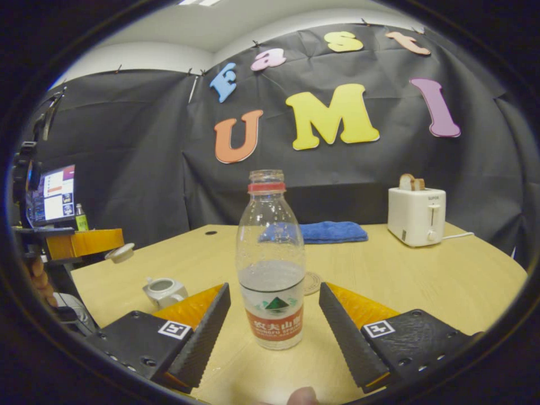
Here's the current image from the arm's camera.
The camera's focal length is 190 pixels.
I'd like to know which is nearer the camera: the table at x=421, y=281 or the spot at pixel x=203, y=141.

The table at x=421, y=281.

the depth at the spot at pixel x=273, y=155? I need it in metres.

Approx. 0.832m.

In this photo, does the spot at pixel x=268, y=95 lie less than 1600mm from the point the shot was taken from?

Yes.

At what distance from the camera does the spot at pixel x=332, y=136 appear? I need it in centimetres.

Approx. 68.6cm.

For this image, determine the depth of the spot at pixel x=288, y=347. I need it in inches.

Approx. 6.0in.

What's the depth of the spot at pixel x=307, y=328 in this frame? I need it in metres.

Approx. 0.188m.

